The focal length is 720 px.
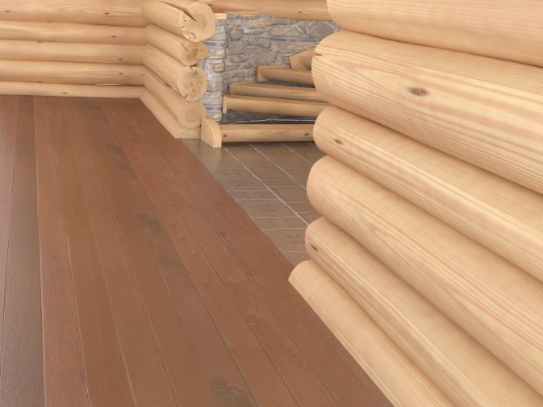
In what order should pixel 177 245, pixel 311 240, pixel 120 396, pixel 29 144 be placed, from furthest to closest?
pixel 29 144 → pixel 177 245 → pixel 311 240 → pixel 120 396

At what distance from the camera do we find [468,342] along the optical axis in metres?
3.12

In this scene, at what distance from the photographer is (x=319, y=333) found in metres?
4.08

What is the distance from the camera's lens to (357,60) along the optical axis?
392 centimetres

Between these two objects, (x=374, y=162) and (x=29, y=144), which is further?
(x=29, y=144)

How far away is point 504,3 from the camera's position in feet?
9.52

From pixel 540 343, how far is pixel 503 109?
869 mm

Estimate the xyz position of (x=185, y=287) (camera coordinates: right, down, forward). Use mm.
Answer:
(-549, 539, 4557)

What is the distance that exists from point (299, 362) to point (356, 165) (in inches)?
44.6

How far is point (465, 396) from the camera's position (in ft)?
9.74

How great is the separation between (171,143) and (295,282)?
4276 millimetres

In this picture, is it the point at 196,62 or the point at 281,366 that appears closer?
the point at 281,366

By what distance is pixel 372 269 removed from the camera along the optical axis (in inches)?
154

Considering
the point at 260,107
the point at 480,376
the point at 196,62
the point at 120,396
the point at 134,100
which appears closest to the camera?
the point at 480,376

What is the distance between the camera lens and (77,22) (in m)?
11.1

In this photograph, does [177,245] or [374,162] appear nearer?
[374,162]

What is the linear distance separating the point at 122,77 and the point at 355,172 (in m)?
8.01

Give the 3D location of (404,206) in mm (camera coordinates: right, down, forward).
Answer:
(665, 18, 3607)

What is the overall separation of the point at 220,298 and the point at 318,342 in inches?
30.0

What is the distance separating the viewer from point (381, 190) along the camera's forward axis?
3.85 meters

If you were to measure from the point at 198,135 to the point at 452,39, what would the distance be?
5.93m

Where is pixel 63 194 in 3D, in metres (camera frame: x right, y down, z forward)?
(-1.84, -0.08, 6.27)

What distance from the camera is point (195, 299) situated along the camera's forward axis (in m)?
4.39
